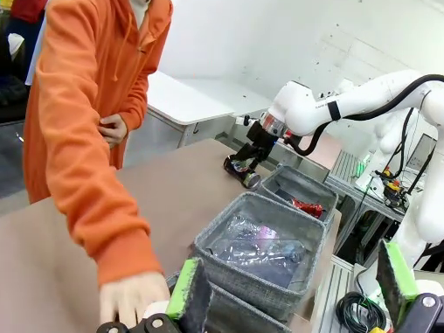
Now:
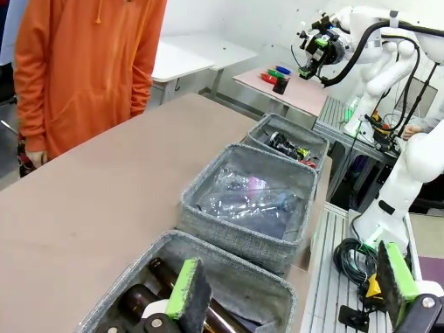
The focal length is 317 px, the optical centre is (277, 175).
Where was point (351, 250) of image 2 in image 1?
[354, 304]
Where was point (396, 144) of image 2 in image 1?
[405, 201]
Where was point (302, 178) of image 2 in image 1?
[311, 231]
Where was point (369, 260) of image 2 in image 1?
[371, 314]
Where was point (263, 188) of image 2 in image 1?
[273, 237]
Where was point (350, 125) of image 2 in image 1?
[362, 180]
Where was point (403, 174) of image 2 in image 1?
[410, 231]
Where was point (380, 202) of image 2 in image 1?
hidden
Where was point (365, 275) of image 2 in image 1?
[366, 329]
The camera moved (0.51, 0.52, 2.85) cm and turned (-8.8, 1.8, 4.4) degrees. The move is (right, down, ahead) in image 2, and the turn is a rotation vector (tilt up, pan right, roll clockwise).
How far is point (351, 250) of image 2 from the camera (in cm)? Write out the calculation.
In image 1: (354, 304)
Lens distortion: too large to triangulate
Depth: about 93.0 cm
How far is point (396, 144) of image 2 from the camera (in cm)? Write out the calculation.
In image 1: (405, 201)
Lens distortion: too large to triangulate
Depth: about 203.8 cm
